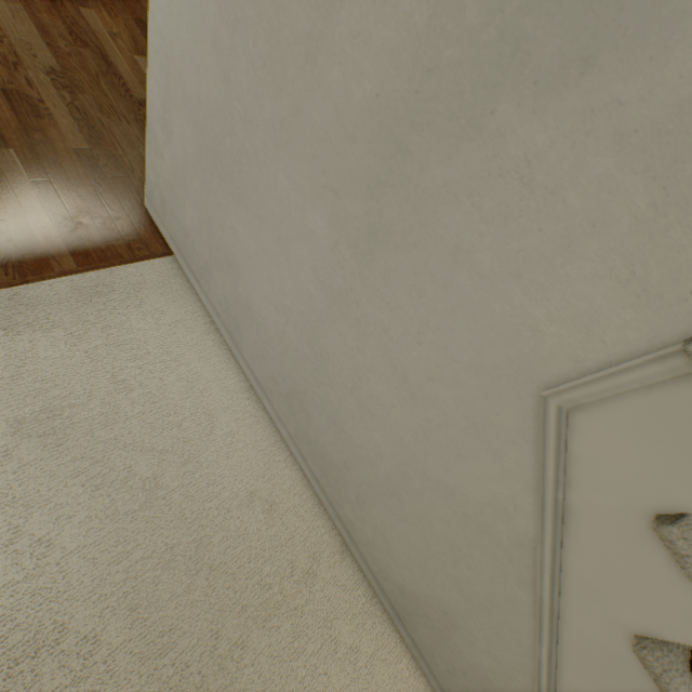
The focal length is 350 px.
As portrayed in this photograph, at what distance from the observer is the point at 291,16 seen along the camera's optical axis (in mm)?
730

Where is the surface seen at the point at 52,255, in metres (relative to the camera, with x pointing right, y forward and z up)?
(-1.22, 1.44, 0.38)

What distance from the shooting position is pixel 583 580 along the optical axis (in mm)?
726

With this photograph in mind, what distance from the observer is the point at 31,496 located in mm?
1106

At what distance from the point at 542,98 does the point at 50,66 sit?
254 centimetres

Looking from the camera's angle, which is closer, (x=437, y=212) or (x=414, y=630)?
(x=437, y=212)

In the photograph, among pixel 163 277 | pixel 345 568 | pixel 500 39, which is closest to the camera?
pixel 500 39

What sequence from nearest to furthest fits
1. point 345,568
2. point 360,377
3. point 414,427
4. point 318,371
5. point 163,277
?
1. point 414,427
2. point 360,377
3. point 318,371
4. point 345,568
5. point 163,277

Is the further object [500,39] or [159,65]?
[159,65]

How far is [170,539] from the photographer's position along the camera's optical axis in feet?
4.02

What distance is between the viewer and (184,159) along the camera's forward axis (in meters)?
1.29

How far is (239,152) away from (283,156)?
22cm

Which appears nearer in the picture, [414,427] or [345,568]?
[414,427]

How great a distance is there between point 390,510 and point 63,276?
62.2 inches

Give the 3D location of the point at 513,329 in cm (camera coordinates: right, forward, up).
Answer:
(31, 64, 3)

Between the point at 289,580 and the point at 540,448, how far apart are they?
1145 mm

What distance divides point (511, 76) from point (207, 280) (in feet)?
4.44

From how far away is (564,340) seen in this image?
0.58 m

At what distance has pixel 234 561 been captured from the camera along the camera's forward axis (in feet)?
4.22

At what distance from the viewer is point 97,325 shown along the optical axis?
1407 mm

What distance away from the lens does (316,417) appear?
50.8 inches

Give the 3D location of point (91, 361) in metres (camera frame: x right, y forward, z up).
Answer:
(-0.99, 1.34, -0.06)

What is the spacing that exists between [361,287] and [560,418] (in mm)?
512
